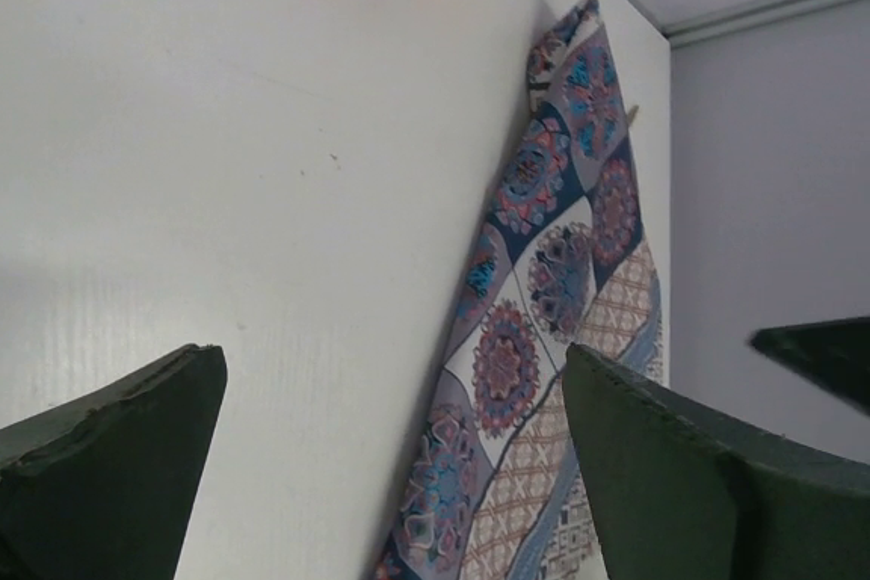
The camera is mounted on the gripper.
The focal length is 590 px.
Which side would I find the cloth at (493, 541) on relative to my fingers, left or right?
Right
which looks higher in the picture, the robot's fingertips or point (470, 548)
The robot's fingertips
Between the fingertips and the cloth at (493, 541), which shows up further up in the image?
The fingertips
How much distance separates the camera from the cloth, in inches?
About 19.0 inches
